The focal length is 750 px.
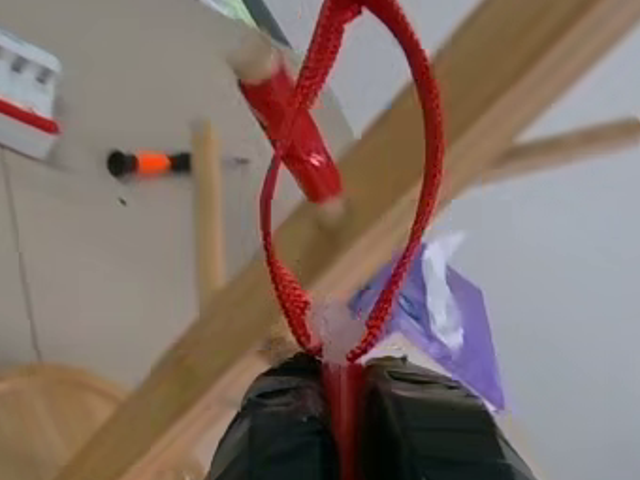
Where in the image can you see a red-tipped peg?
(281,102)

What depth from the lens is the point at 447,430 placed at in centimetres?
7.3

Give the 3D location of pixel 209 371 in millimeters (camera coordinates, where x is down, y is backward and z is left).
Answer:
(36, -200, 30)

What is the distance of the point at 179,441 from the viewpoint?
0.21 metres

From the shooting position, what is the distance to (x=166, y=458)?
22.0 centimetres

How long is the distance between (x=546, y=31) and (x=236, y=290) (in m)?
0.09

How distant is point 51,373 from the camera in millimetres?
299

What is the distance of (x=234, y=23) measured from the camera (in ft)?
2.44

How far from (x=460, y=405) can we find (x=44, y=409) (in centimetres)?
24.6

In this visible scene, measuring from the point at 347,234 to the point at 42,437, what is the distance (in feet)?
0.55

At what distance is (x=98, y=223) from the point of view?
0.40m

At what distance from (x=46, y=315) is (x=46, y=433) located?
2.90 inches

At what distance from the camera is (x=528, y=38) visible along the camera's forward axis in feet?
0.53

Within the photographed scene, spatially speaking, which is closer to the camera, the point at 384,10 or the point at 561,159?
the point at 384,10

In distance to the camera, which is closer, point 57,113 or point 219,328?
point 219,328

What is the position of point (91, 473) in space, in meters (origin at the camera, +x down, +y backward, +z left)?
(0.079, -0.239, 0.077)

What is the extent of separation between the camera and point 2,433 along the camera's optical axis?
0.868 ft
